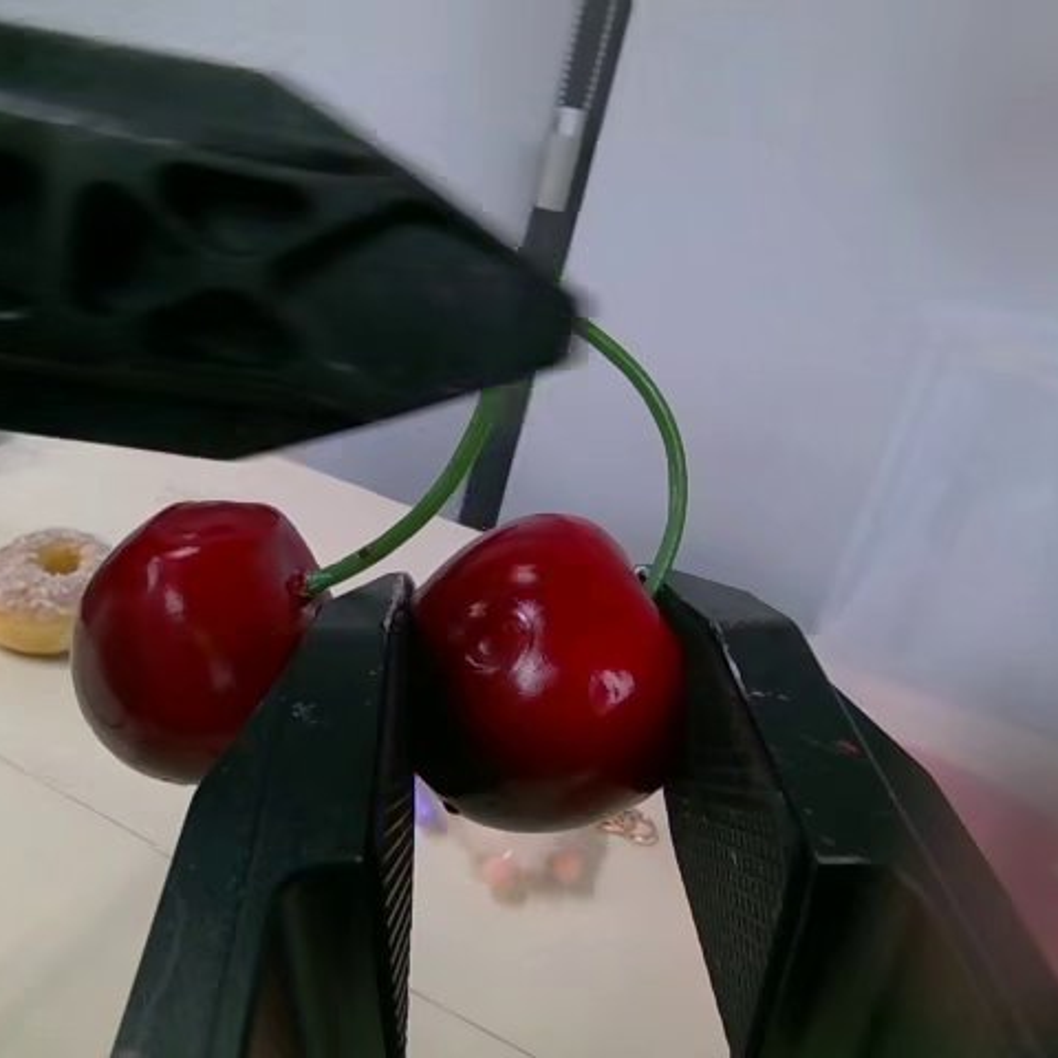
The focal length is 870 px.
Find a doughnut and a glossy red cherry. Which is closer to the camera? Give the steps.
Doughnut: pixel (29, 585), depth ≈ 42.5 cm
Glossy red cherry: pixel (547, 666), depth ≈ 7.7 cm
Compare the depths: 7.7 < 42.5
Answer: glossy red cherry
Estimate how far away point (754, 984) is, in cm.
6.4
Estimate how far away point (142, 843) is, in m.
0.334
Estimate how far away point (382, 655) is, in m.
0.075
